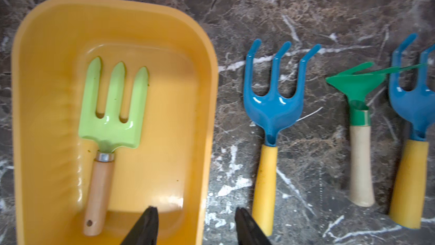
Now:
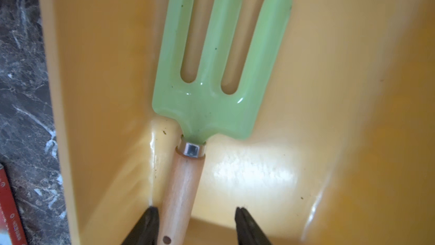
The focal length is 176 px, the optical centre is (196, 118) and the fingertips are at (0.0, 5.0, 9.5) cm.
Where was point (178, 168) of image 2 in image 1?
[96, 170]
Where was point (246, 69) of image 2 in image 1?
[130, 109]
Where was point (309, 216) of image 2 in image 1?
[182, 192]
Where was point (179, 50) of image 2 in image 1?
[94, 101]
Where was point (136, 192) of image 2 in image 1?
[67, 194]
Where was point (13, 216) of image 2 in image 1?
out of view
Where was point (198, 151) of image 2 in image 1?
[108, 157]
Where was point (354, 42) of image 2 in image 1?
[180, 94]
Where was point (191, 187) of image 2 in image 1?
[105, 181]
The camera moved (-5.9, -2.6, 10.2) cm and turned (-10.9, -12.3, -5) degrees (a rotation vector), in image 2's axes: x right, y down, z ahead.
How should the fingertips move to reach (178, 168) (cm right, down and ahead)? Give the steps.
In image 1: (96, 170)
Lens distortion: small
With the camera's turn undone = (96, 170) rotated by (10.9, 12.3, 5) degrees = (141, 126)
Disparity in y = 126 − 168 = -42 px
Pixels from centre = 126 − 118 = 8 px
Depth = (focal length × move down − pixels from centre × move ahead) ÷ disparity = (176 × (-2.6) − 8 × 10.2) ÷ (-42) = (-457.6 − 81.6) ÷ (-42) = -539.2 ÷ (-42) = 12.8 cm
Right of the camera ≈ -1.3 cm
Down from the camera ≈ 3.5 cm
From the fingertips = (right, down, depth) − fingertips = (-1.3, 3.5, 12.8) − (0.0, 5.0, 9.5) = (-1.3, -1.5, 3.3) cm
Between the fingers? no
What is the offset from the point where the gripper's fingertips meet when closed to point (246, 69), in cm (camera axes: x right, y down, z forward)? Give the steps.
In image 1: (130, 109)
Lens distortion: small
With the camera's turn undone = (130, 109) rotated by (10.9, 12.3, 5) degrees = (172, 72)
Disparity in x = 172 − 246 = -74 px
Pixels from centre = 172 − 196 = -24 px
Depth = (focal length × move right − pixels from centre × move ahead) ÷ disparity = (176 × (-5.9) − (-24) × 10.2) ÷ (-74) = (-1038.4 − (-244.8)) ÷ (-74) = -793.6 ÷ (-74) = 10.7 cm
Right of the camera ≈ 3.1 cm
Down from the camera ≈ -2.8 cm
From the fingertips = (right, down, depth) − fingertips = (3.1, -2.8, 10.7) − (0.0, 5.0, 9.5) = (3.1, -7.8, 1.2) cm
Between the fingers? no
